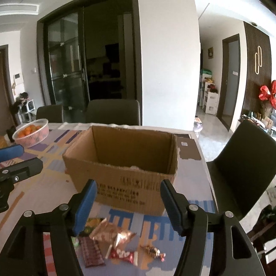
- Please tell me the depth of the foil snack packets seen at (113, 240) as seen from the camera.
- Looks like 7.7 inches.
- camera distance: the spot at pixel (129, 41) less than the spot at pixel (159, 166)?
- nope
- Say whether the spot at pixel (96, 116) sits closer to the lens than the spot at pixel (150, 230) does.
- nope
- Tell me which of the spot at pixel (65, 107) and the spot at pixel (130, 116) sits nearer to the lens.
- The spot at pixel (130, 116), by the look of it.
- Are the camera and the spot at pixel (70, 184) separated by more than 10 inches?
- yep
- Estimate the real-world distance between the spot at pixel (70, 184) and the foil snack packets seen at (113, 240).
- Best guess: 9.4 inches.
